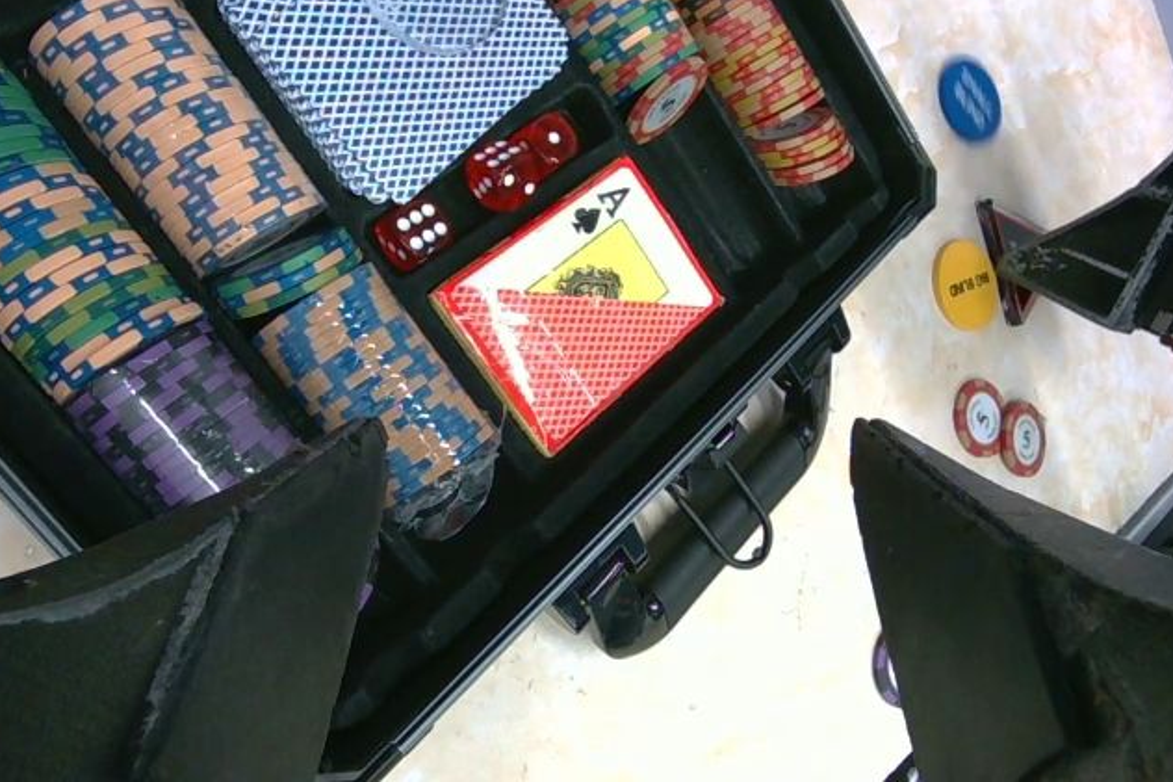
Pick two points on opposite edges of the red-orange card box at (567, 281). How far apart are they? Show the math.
Real span ≈ 6.5 cm
Edges: (527, 225), (639, 380)
Span in pixels = sqrt((639 - 527)^2 + (380 - 225)^2) = 191 px
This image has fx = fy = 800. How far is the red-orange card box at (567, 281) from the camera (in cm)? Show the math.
Depth = focal length * real span / span in pixels = 800 * 6.5 / 191 = 27.2 cm
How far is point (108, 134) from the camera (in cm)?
19.9
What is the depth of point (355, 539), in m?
0.131
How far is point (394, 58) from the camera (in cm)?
24.8
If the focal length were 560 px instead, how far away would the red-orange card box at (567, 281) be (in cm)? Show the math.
Depth = focal length * real span / span in pixels = 560 * 6.5 / 191 = 19.1 cm
